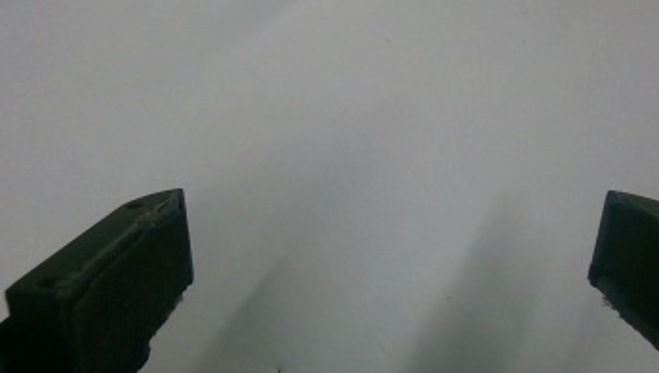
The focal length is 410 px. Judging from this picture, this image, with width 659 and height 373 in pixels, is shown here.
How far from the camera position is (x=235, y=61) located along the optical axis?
171 mm

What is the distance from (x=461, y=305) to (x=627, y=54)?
0.497 feet

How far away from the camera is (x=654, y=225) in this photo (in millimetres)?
71

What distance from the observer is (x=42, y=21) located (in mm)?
180

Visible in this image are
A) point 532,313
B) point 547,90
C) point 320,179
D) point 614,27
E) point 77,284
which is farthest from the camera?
point 614,27

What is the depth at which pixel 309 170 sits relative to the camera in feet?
0.473

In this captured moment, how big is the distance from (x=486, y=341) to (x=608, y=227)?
5.1 centimetres

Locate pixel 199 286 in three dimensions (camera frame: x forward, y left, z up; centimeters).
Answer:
(12.2, 3.7, -2.9)

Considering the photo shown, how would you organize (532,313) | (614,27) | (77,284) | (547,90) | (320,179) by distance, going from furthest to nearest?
(614,27)
(547,90)
(320,179)
(532,313)
(77,284)

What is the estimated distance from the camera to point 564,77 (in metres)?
0.172

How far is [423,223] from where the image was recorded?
0.134 m

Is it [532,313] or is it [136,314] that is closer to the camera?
[136,314]

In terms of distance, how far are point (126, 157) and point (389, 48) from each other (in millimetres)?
113

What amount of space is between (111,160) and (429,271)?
0.367 ft

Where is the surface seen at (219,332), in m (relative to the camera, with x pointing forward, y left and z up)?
(0.116, 0.030, -0.040)

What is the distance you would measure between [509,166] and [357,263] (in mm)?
68

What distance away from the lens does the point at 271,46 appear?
176mm

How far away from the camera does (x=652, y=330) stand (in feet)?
0.241

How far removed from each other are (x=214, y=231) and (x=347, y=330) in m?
0.051

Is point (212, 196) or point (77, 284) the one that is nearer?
point (77, 284)

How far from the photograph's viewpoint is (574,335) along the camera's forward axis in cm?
11.7

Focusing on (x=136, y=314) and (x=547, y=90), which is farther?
(x=547, y=90)

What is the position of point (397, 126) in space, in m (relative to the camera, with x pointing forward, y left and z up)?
(0.156, -0.026, 0.023)
